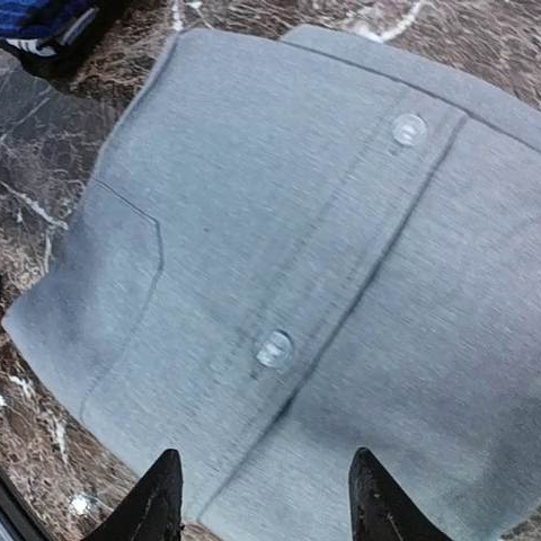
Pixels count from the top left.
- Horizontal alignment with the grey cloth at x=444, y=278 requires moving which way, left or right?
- right
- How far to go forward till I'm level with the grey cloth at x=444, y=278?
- around 1.6 inches
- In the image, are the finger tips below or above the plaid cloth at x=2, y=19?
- below
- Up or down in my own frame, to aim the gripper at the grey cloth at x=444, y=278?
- up
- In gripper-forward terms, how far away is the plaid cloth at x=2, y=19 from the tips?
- around 6.9 inches
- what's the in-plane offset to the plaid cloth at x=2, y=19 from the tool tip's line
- left 7.1 inches, then up 6.4 inches
